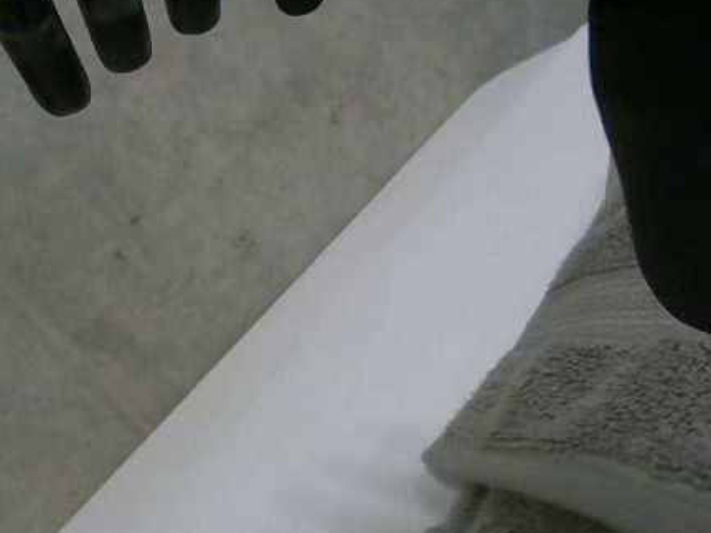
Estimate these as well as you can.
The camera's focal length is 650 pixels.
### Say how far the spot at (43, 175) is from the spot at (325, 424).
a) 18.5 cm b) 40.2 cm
b

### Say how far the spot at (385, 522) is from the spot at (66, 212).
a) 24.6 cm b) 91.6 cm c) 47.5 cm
c

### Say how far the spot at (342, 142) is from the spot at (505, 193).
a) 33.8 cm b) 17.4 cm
a

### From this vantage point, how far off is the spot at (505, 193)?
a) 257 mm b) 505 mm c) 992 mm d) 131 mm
b

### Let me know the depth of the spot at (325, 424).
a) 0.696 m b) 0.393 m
b

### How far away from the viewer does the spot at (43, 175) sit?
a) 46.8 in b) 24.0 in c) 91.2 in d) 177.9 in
b

